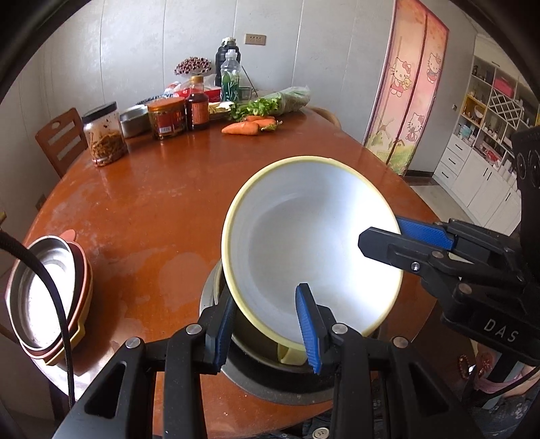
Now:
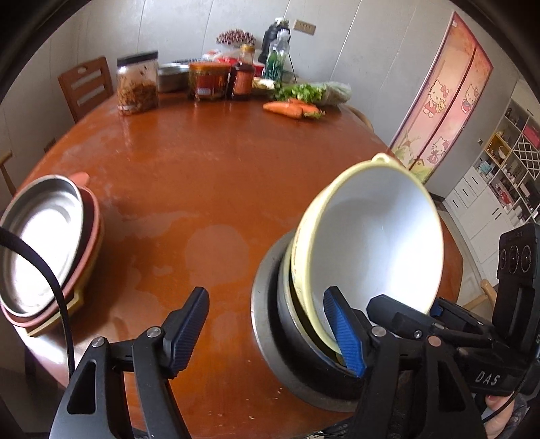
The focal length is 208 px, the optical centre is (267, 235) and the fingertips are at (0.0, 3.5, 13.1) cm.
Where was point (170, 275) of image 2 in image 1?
[149, 302]
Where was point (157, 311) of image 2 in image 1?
[142, 332]
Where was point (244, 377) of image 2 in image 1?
[214, 381]
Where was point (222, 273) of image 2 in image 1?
[188, 293]
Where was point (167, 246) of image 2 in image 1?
[144, 278]
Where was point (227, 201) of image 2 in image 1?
[190, 230]
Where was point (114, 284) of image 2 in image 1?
[108, 315]
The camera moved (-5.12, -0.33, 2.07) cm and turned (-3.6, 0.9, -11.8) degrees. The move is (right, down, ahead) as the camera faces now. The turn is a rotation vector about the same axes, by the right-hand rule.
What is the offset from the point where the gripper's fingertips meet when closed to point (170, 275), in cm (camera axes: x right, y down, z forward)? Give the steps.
Same point in image 1: (149, 302)
Lens distortion: too large to triangulate
Estimated depth ≈ 15.5 cm
Right of the camera ≈ -8.0 cm
Down from the camera ≈ 3.3 cm
Offset = (right, down, depth) - fingertips = (-8.0, 3.3, 15.5) - (0.0, 3.5, 13.1) = (-8.0, -0.2, 2.4) cm
Between the fingers? no
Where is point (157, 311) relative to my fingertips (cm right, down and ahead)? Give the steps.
Same point in image 1: (142, 332)
Lens distortion: too large to triangulate
Estimated depth ≈ 13.5 cm
Right of the camera ≈ -8.4 cm
Down from the camera ≈ 5.8 cm
Offset = (right, down, depth) - fingertips = (-8.4, 5.8, 13.5) - (0.0, 3.5, 13.1) = (-8.4, 2.3, 0.4) cm
Between the fingers? no
